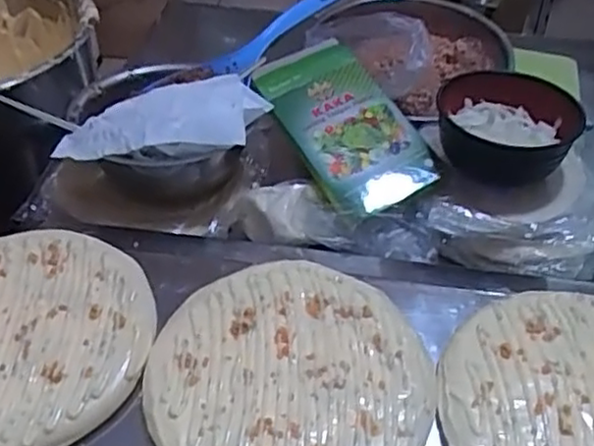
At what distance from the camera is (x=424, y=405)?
0.48 meters

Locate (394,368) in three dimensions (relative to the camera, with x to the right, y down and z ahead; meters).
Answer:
(0.070, 0.105, 0.497)

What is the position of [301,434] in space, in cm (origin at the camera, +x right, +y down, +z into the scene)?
(0.3, 14.2, 46.4)

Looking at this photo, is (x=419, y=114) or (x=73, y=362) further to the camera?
(x=419, y=114)

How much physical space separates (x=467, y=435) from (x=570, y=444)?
67 millimetres

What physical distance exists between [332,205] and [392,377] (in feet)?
0.69

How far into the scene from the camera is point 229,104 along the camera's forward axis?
0.68m

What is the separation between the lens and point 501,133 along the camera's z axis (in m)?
0.71

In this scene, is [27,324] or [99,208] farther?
[99,208]

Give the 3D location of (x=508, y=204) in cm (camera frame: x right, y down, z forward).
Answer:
(21.0, -1.8, 68.1)

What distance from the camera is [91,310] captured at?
1.770ft

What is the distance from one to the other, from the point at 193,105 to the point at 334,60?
16.2cm

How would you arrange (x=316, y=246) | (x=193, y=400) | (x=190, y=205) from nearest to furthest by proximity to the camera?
(x=193, y=400)
(x=316, y=246)
(x=190, y=205)

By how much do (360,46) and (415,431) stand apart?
494 millimetres

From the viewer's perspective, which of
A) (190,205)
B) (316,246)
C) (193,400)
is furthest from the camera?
(190,205)

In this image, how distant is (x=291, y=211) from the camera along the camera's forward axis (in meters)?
0.69

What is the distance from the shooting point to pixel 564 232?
656 mm

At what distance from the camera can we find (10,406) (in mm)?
482

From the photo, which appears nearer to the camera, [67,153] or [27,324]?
[27,324]

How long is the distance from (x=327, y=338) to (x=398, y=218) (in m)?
0.19

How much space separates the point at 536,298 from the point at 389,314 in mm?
118

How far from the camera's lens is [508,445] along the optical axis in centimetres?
45.5

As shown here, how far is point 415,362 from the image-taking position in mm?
502
